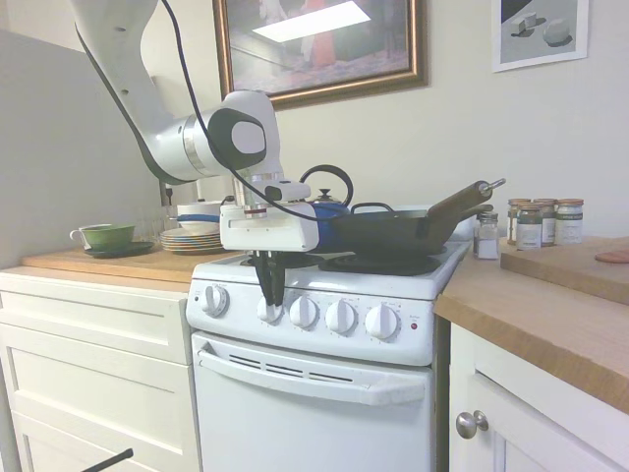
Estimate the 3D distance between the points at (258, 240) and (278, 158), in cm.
13.9
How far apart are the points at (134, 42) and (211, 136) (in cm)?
14.9
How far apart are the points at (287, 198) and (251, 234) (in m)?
0.116
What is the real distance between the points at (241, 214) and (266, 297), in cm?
14.9
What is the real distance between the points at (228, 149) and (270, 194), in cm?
10.3
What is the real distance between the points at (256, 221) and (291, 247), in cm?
8.4
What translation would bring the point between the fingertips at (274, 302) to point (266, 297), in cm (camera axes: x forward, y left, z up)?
-0.6, 1.3, 1.0
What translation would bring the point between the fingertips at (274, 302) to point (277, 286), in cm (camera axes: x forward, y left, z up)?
-1.6, -0.7, 3.0
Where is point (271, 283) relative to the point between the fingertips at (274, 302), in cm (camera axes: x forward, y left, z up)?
-1.9, 0.3, 3.5
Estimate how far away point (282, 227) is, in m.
0.614
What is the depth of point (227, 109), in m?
0.533
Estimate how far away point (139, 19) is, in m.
0.448
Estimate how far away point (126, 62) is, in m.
0.508
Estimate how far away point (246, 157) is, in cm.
54.2
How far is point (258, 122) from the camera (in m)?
0.570
